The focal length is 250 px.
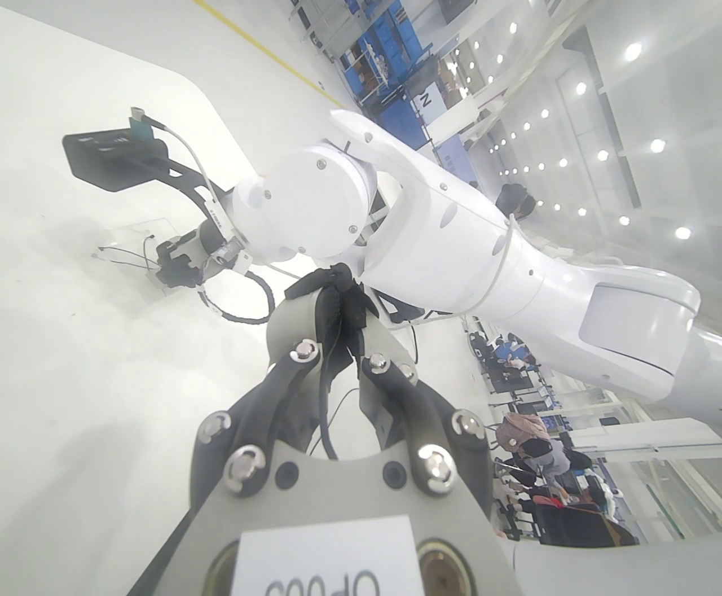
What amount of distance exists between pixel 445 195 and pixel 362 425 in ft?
5.785

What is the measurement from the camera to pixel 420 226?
0.164m

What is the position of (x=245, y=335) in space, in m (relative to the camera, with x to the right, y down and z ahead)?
(-0.167, 0.065, 0.412)

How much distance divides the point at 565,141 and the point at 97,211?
7.490 meters

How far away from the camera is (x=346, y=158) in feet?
0.542

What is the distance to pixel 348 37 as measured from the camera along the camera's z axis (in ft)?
14.409

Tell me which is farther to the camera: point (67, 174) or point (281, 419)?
point (67, 174)

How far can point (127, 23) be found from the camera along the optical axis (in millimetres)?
1332

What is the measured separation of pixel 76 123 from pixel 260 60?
305.0 cm

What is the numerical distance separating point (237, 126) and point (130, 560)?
2216 mm

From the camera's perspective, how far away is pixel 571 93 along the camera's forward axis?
4.660 meters

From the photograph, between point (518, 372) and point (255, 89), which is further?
point (518, 372)

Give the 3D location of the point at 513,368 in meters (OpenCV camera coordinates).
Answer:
(3.342, 1.453, 5.072)

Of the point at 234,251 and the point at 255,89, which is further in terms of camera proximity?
the point at 255,89

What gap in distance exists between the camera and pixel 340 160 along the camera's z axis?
15.6cm

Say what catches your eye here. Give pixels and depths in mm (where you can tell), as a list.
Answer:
- tray (132, 231): 330 mm
- thin black zip tie (322, 395)

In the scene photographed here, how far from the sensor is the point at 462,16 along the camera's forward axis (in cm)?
460.5

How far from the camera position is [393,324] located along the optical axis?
8.850ft
